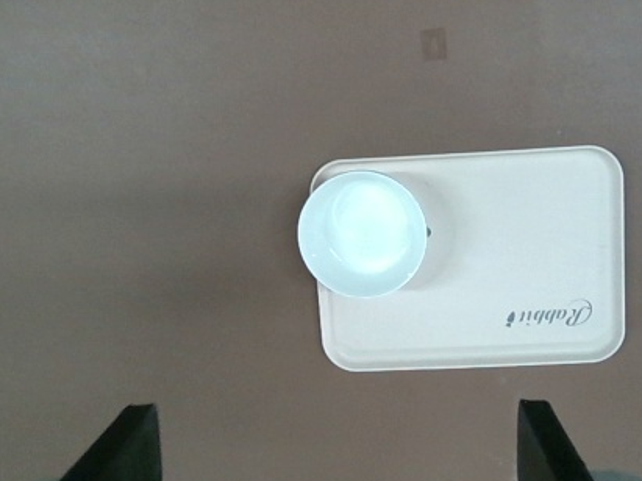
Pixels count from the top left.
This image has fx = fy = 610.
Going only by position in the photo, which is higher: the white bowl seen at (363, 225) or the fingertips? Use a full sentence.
The white bowl seen at (363, 225) is higher in the photo.
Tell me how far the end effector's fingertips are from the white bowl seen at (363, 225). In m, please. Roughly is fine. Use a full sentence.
Right now, the white bowl is 0.43 meters from the gripper tips.
